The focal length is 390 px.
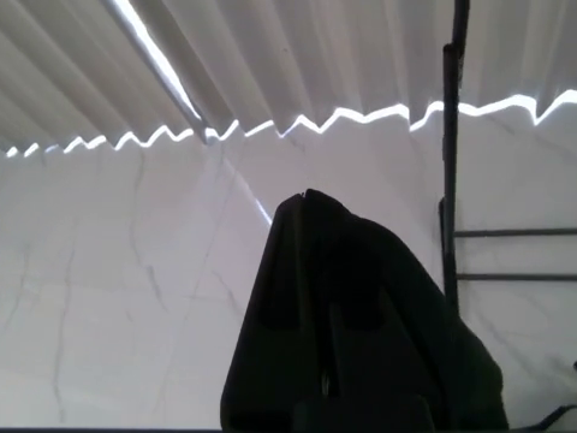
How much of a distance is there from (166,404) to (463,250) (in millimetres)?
1055

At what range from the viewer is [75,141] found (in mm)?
2059

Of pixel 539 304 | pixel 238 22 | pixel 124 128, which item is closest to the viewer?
pixel 539 304

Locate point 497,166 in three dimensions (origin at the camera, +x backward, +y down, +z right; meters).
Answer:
(-1.315, -0.165, 0.687)

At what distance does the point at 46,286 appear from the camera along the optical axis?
5.472 feet

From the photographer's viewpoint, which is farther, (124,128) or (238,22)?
(124,128)

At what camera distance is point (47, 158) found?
82.32 inches

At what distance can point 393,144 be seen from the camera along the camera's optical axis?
1477 mm

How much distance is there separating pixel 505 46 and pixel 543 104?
259 mm

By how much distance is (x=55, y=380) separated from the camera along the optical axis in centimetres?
140.7

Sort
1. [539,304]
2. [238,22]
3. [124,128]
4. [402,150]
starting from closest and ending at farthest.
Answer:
1. [539,304]
2. [238,22]
3. [402,150]
4. [124,128]

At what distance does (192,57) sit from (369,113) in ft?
2.308

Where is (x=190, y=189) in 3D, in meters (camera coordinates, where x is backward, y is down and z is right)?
(-1.676, -0.116, -0.425)

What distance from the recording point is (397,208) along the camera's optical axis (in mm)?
1352

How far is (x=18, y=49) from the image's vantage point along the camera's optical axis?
5.032ft

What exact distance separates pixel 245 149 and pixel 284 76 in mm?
374

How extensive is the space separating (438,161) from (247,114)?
77.3 cm

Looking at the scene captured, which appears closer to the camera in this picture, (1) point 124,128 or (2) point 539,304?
(2) point 539,304

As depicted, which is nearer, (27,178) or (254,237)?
(254,237)

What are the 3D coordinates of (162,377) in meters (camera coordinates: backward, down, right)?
(-1.287, 0.540, -0.422)

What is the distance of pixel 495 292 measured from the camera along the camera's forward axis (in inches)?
44.64

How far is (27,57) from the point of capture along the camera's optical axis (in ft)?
5.133

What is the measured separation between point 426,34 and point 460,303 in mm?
820
